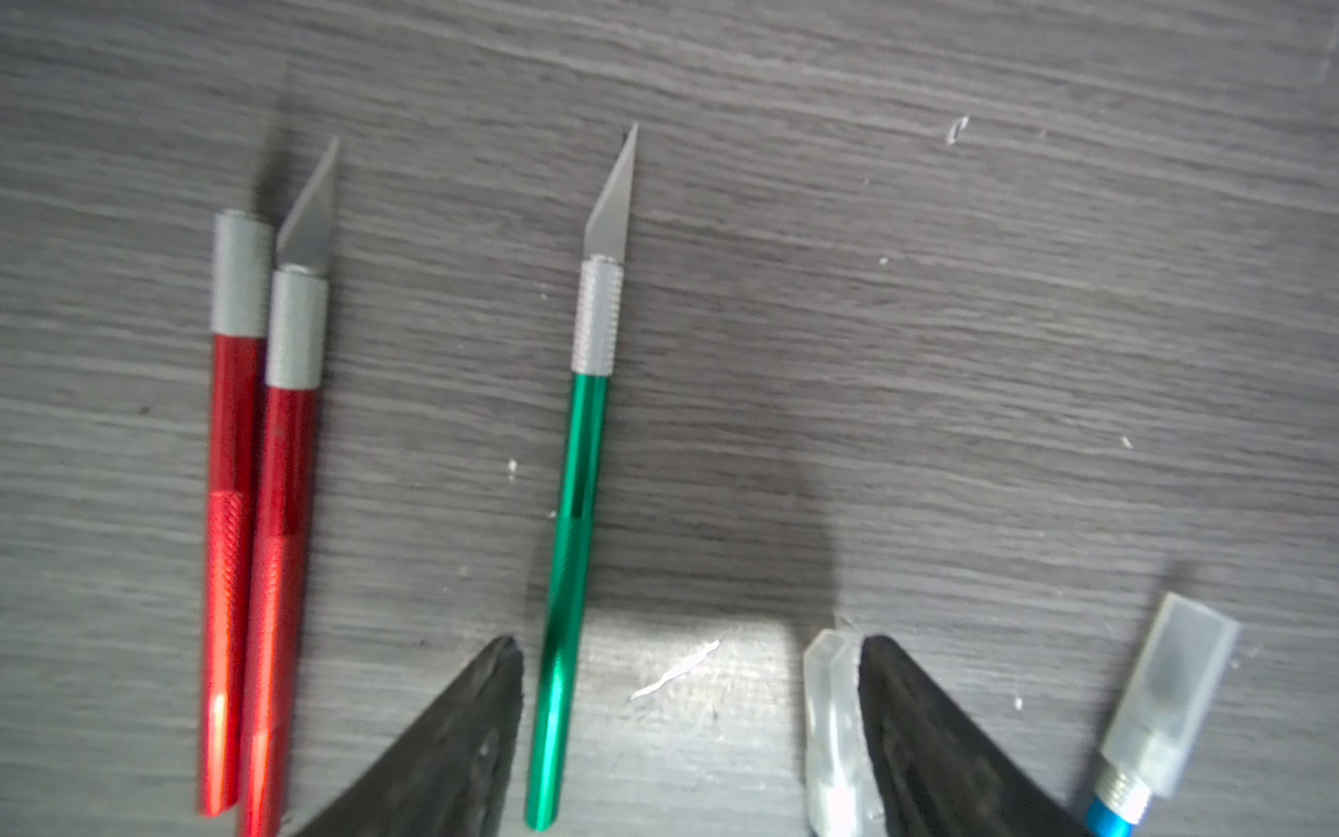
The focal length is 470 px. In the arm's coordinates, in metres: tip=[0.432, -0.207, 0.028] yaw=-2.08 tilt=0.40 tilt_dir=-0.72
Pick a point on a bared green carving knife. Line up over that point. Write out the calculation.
Bared green carving knife: pixel (580, 520)
Where the gripper would land: (679, 645)
Error right in the image ~ -0.021 m
Error up in the image ~ 0.029 m
Image right, in the arm's axes = (cos(yaw), sin(yaw)) = (cos(-2.08), sin(-2.08)) = (-0.487, -0.873)
Image up, in the arm's axes = (-sin(yaw), cos(yaw)) = (0.873, -0.487)
Move = error right * image right + error up * image up = -0.021 * (-0.487, -0.873) + 0.029 * (0.873, -0.487) = (0.036, 0.004) m
Goal = tip + move = (0.432, -0.207) + (0.036, 0.004) = (0.468, -0.203) m
Distance to move = sqrt(0.036**2 + 0.004**2) = 0.036 m
Lined up to begin with (within 0.02 m)? 0.036 >= 0.02, so no
